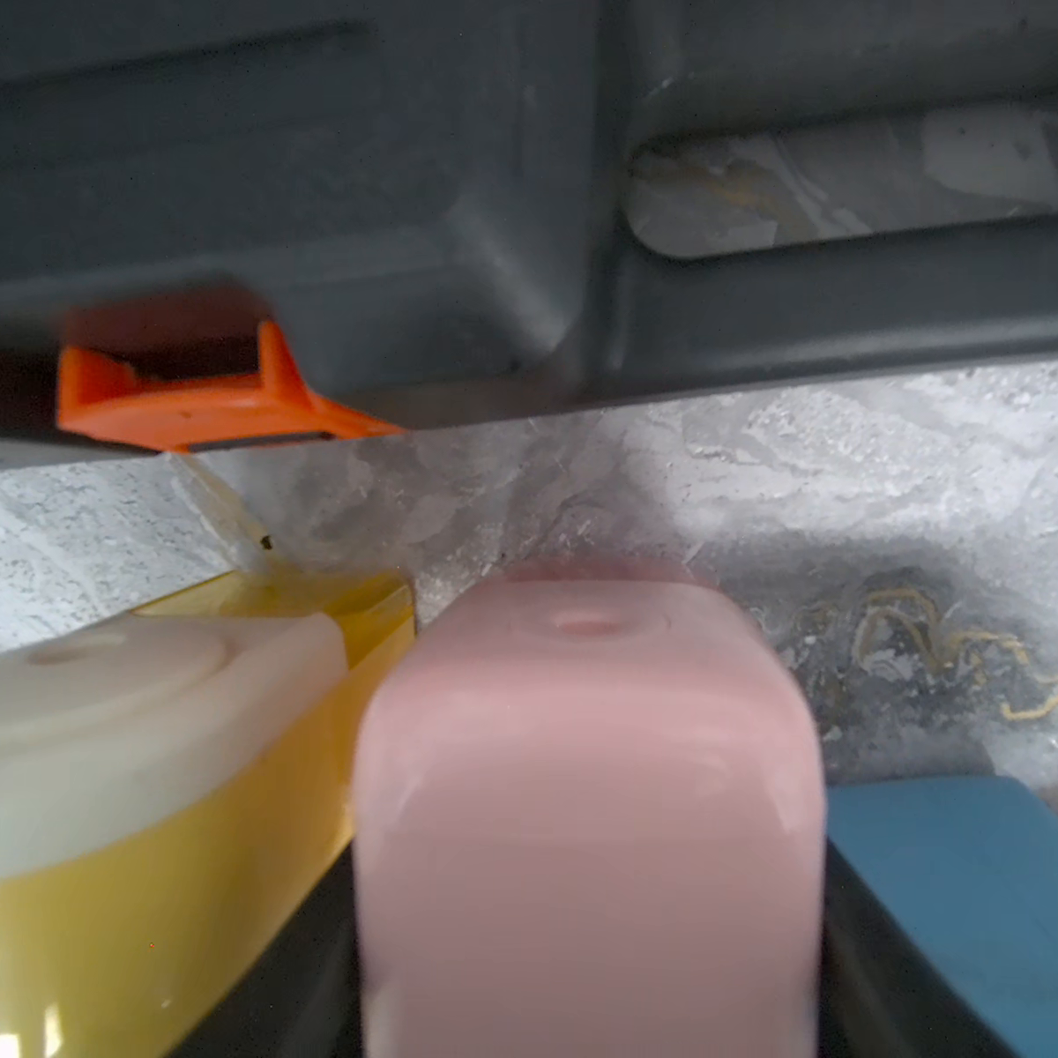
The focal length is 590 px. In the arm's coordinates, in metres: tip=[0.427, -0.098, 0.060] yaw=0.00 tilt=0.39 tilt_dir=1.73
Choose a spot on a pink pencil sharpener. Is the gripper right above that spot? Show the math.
Pink pencil sharpener: pixel (586, 780)
Going straight down, the gripper lands at: (594, 835)
Gap right in the picture ~ 0.002 m
Gap up in the picture ~ 0.024 m
Picture right, in the arm's axes = (cos(yaw), sin(yaw)) = (cos(0.00), sin(0.00)) = (1.000, 0.000)
Picture up, in the arm's axes = (-sin(yaw), cos(yaw)) = (0.000, 1.000)
Move = gap right * picture right + gap up * picture up = 0.002 * (1.000, 0.000) + 0.024 * (0.000, 1.000) = (0.002, 0.024) m
New position = tip + move = (0.427, -0.098) + (0.002, 0.024) = (0.429, -0.074) m
Length of the move = sqrt(0.002**2 + 0.024**2) = 0.024 m
Lined up (within 0.02 m)? 0.024 >= 0.02, so no
